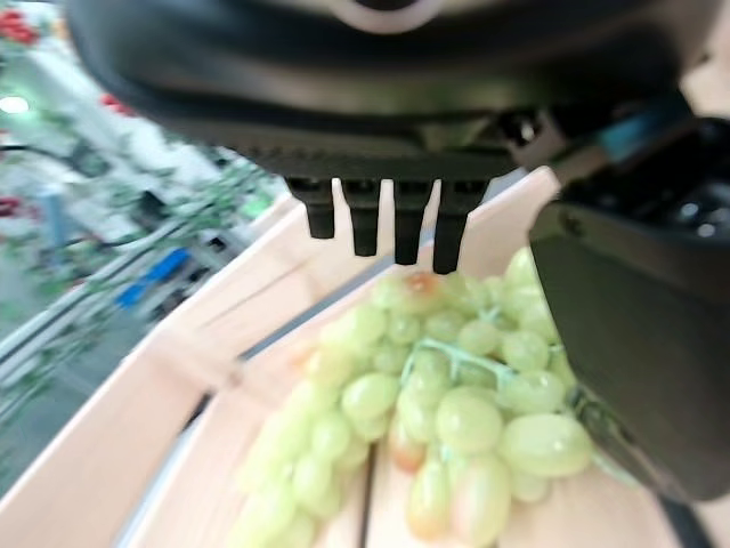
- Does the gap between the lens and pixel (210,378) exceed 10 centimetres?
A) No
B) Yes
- B) Yes
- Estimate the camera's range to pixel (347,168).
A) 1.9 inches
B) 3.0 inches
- B) 3.0 inches
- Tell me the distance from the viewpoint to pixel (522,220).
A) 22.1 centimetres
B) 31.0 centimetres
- A) 22.1 centimetres
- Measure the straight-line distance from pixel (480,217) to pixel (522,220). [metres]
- 0.026 metres
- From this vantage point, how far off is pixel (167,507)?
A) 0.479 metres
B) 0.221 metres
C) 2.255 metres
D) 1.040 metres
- B) 0.221 metres
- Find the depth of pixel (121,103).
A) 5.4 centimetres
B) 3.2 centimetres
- A) 5.4 centimetres
